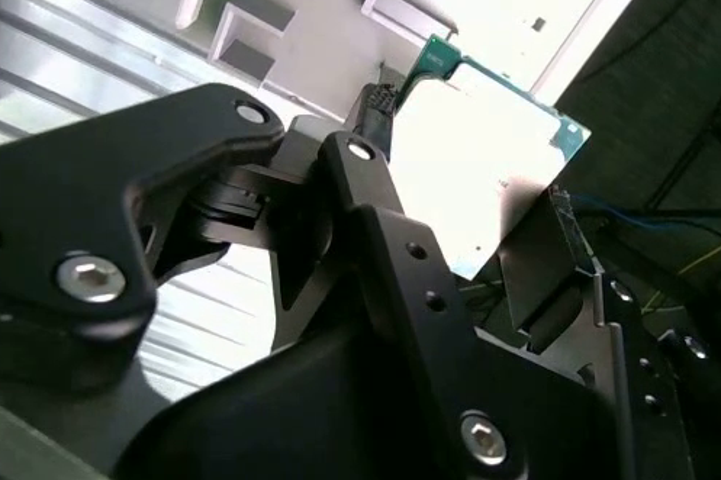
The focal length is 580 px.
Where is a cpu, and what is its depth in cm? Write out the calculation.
Location: (507, 147)
Edges: (396, 108), (526, 206)
Size in pixels = √((526 - 396)² + (206 - 108)²) = 163 px
True size ≈ 4.3 cm
Depth = focal length · true size / size in pixels = 580 · 4.3 / 163 = 15.3 cm
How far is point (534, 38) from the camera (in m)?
0.362
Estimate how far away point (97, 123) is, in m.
0.084
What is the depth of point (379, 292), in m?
0.083
